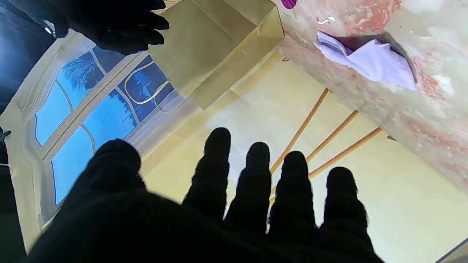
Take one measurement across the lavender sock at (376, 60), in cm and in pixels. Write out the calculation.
Physical size ≈ 15.5 cm
Opposite edges: (315, 46), (411, 68)
Apparent size = √((411 - 315)² + (68 - 46)²) = 98 px
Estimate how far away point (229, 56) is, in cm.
41.6
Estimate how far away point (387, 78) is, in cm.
26.8
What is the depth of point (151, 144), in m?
0.646
